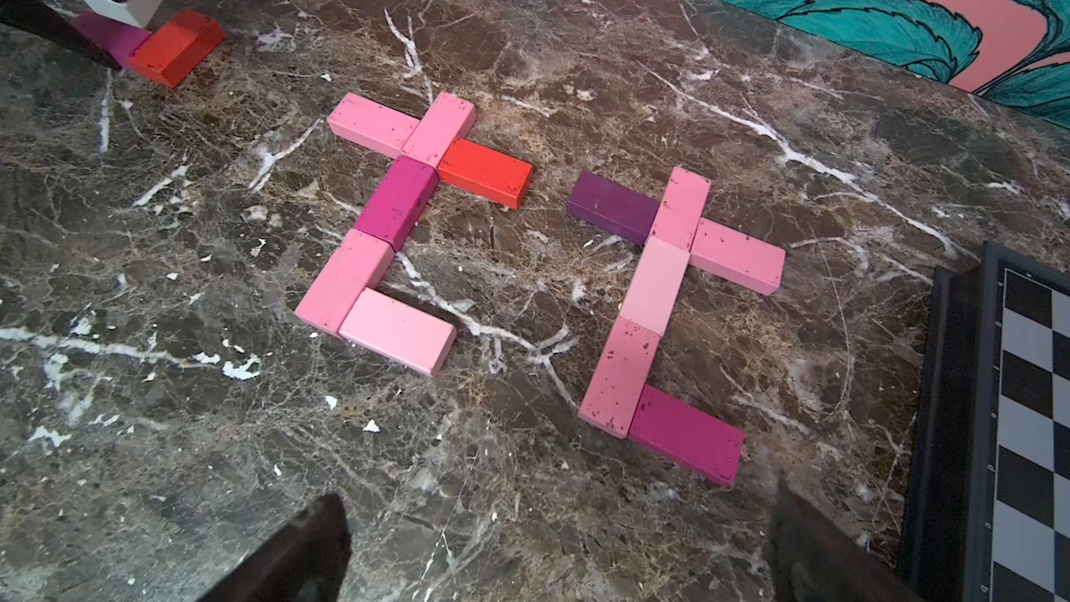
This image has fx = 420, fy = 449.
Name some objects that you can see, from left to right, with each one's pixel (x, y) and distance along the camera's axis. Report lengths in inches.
light pink block: [361, 260], 10.3 in
light pink block: [365, 122], 12.0 in
purple block: [397, 203], 11.0 in
light pink block: [407, 335], 9.7 in
light pink block: [450, 118], 12.2 in
red block: [482, 171], 11.6 in
light pink block: [610, 402], 9.4 in
purple block: [612, 207], 11.5 in
light pink block: [649, 302], 10.4 in
light pink block: [676, 222], 11.4 in
light pink block: [703, 443], 9.2 in
light pink block: [729, 254], 11.1 in

